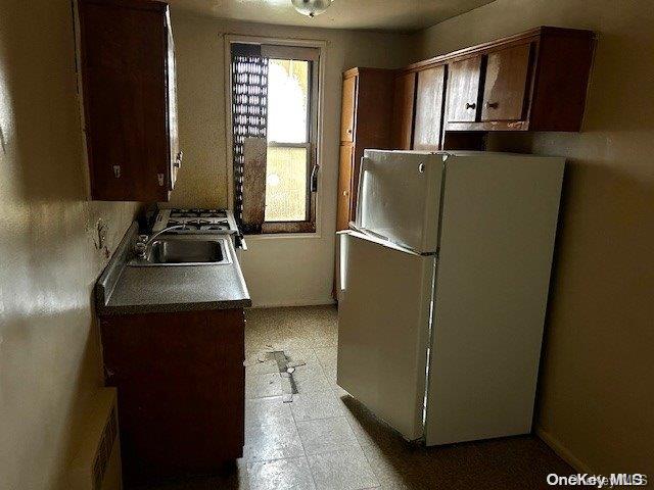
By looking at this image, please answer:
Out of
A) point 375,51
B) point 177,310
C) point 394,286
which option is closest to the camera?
point 177,310

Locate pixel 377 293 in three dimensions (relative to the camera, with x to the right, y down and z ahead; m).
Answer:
(0.26, 0.25, 2.48)

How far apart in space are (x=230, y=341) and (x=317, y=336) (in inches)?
70.0

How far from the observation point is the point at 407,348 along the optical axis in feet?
7.68

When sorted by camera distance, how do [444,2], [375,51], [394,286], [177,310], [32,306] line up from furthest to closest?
1. [375,51]
2. [444,2]
3. [394,286]
4. [177,310]
5. [32,306]

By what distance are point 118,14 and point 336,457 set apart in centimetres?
209

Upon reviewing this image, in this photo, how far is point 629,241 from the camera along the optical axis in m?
1.99

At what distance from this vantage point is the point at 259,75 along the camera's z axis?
3.87 metres

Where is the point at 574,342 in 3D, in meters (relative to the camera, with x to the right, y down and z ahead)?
(1.18, 0.46, 2.31)

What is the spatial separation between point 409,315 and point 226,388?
89cm

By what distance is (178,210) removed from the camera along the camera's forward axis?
385 centimetres

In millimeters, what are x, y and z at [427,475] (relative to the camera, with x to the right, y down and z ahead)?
(461, 1056, 2236)

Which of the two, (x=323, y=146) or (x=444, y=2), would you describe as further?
(x=323, y=146)

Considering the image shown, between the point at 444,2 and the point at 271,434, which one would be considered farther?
the point at 444,2

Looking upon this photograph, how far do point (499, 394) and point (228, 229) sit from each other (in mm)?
1972

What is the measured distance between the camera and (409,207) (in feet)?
7.42

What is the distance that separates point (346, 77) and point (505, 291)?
2354mm

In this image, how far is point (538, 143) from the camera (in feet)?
8.34

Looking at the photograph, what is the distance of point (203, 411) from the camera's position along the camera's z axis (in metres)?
2.07

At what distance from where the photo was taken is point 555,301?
7.98ft

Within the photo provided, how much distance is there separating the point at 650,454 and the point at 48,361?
216cm

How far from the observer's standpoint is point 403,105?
3.64 metres
